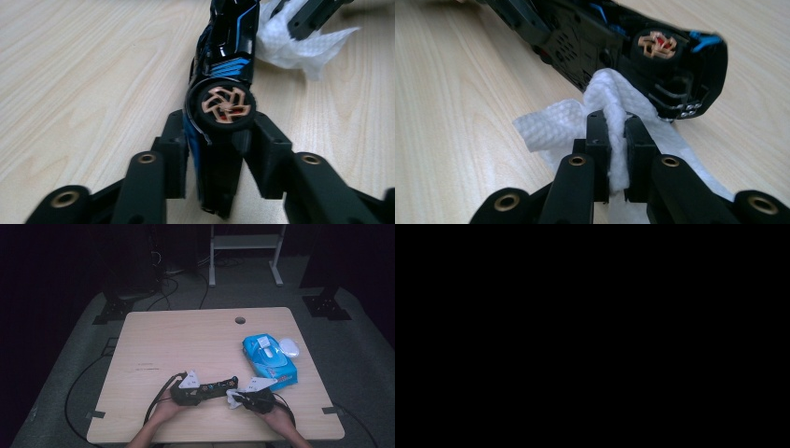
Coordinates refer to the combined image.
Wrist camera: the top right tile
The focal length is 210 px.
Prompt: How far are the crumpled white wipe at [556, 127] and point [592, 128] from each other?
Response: Roughly 16 millimetres

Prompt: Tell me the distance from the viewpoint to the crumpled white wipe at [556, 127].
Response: Roughly 87 millimetres

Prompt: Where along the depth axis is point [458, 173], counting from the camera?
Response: Roughly 124 millimetres

